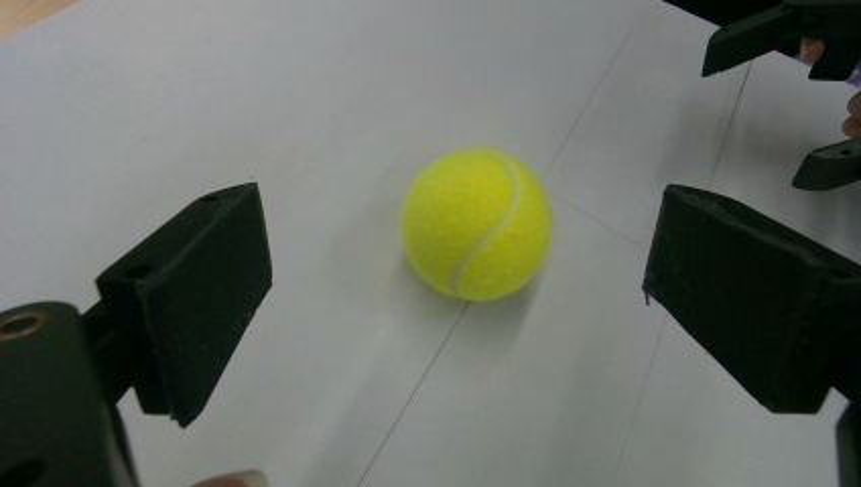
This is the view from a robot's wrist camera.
<question>Find the true width of the tennis ball. Report lengths in millimeters. Tell me briefly.</question>
<answer>Best guess: 62 mm.</answer>
